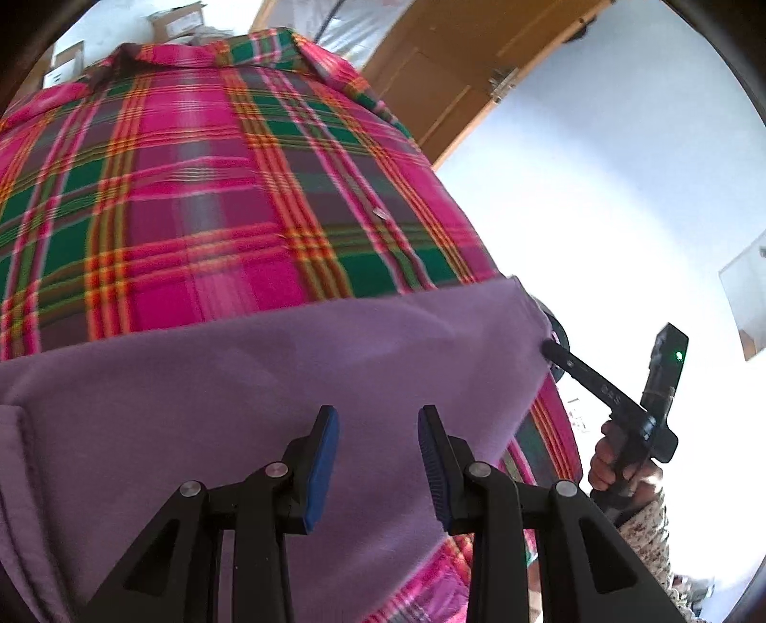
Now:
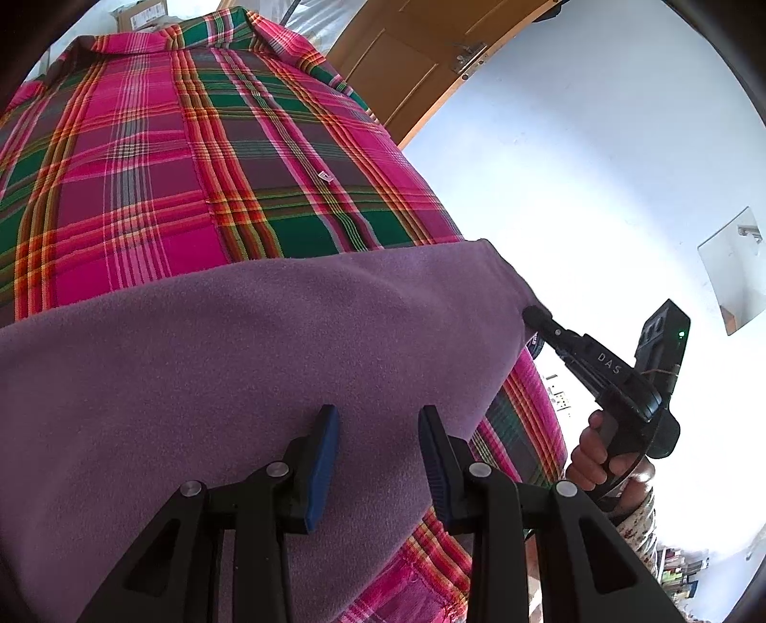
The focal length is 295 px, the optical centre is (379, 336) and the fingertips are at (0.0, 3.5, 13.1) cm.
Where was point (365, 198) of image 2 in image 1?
[416, 236]
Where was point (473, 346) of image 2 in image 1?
[504, 375]
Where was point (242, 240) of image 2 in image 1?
[316, 275]
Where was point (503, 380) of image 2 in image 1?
[529, 405]
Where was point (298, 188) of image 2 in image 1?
[358, 224]
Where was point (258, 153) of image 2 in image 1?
[320, 187]
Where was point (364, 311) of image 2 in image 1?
[424, 346]
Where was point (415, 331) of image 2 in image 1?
[459, 362]
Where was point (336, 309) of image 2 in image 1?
[398, 343]
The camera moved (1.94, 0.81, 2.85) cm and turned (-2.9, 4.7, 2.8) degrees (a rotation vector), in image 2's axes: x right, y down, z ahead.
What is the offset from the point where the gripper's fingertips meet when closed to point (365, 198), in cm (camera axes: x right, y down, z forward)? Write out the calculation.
In image 1: (416, 236)
Lens distortion: too large to triangulate
Depth ~ 22.1 cm
Right of the camera ~ -1.2 cm
Down from the camera ~ -11.2 cm
Offset = (right, down, depth) - fingertips = (-1.2, -11.2, 22.1) - (0.0, 3.5, 13.1) = (-1.2, -14.7, 9.0) cm
Is that point where the fingertips would close? no
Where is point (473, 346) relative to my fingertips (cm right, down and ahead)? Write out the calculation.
In image 1: (504, 375)
Lens distortion: small
Without the rotation = (504, 375) rotated by (2.9, -4.7, -2.8) degrees = (477, 354)
Disparity in y = 354 - 346 = 8 px, too small to triangulate
Depth ~ 18.8 cm
Right of the camera ~ 6.2 cm
Down from the camera ~ 0.7 cm
Offset = (right, down, depth) - fingertips = (6.2, 0.7, 18.8) - (0.0, 3.5, 13.1) = (6.2, -2.8, 5.7) cm
Is that point where the fingertips would close? no
